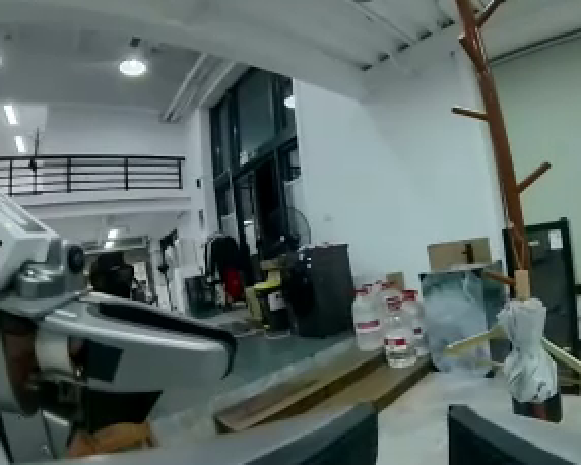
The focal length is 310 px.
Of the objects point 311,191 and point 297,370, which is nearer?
point 297,370

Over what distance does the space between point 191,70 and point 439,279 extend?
19.717 feet

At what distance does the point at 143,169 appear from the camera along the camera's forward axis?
279.83 inches

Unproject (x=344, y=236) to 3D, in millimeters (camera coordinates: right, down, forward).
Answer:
(588, 42, 3432)

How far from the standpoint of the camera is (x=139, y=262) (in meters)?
7.344

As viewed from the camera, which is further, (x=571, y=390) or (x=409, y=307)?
(x=409, y=307)

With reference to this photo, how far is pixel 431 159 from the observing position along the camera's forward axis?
249.3cm

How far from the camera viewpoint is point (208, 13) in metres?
2.007

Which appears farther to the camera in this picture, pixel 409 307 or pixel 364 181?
pixel 364 181

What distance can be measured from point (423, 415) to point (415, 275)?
57.19 inches

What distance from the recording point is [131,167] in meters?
6.962

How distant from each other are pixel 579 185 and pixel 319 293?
2.390 m

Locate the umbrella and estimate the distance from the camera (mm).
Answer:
[527, 356], 444 mm

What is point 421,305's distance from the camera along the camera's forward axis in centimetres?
221.9

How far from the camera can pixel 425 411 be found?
1525 mm

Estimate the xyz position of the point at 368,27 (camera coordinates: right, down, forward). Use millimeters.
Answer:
(535, -1749, 2328)

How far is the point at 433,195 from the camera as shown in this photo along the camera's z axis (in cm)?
249.0

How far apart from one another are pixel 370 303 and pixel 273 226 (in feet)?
7.778
